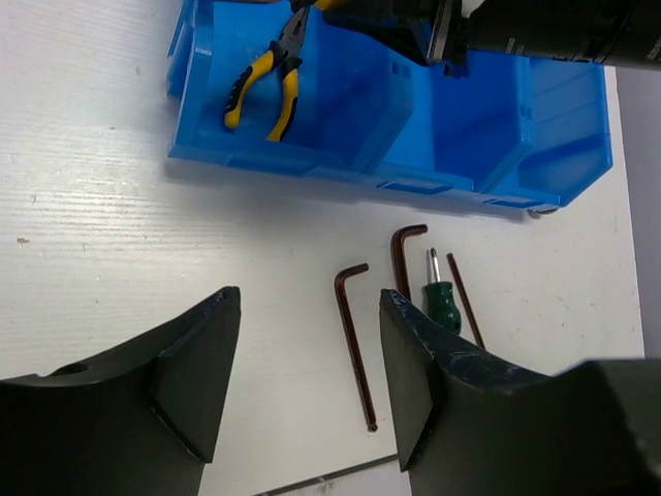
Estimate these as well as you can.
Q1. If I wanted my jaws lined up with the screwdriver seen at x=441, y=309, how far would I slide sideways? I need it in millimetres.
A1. 128 millimetres to the right

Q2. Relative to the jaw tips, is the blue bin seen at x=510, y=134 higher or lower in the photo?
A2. Higher

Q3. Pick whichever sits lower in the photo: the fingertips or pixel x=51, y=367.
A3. Pixel x=51, y=367

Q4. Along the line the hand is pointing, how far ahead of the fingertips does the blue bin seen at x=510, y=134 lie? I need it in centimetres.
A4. About 24 centimetres

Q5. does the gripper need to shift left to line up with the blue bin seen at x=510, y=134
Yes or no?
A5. No

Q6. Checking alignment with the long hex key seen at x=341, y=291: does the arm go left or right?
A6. Right

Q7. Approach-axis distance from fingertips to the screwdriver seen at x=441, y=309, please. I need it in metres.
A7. About 0.14 metres

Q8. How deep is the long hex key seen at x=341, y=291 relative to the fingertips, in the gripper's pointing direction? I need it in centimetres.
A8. About 13 centimetres

